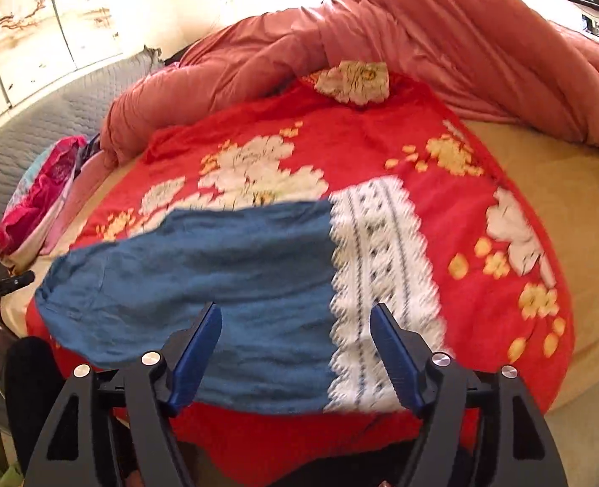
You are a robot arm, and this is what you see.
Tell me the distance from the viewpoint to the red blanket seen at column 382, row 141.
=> It's 12.8 in away.
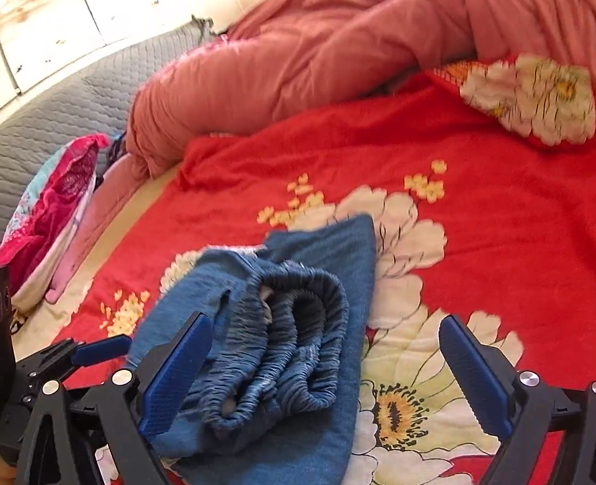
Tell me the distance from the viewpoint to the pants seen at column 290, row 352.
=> It's 6.1 in away.
